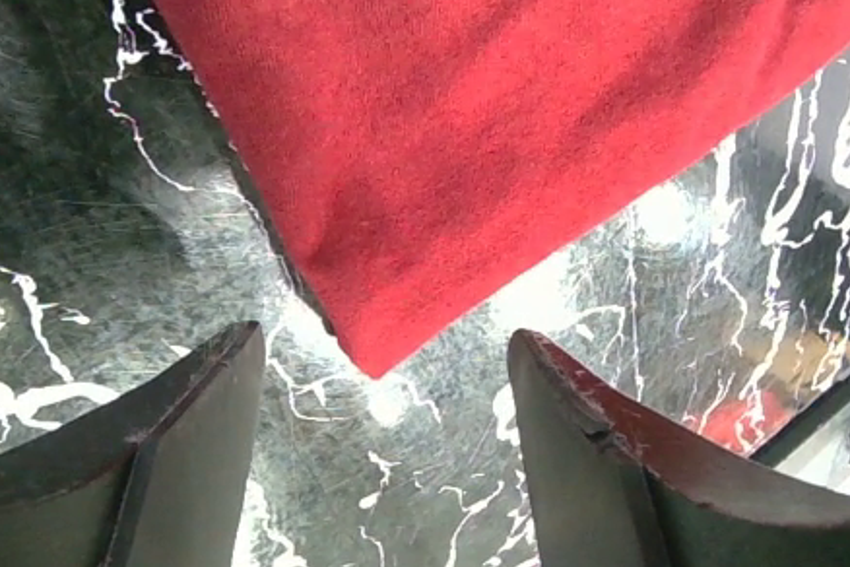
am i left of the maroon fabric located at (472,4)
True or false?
true
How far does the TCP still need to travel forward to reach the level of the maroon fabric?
Estimated 5.0 centimetres.
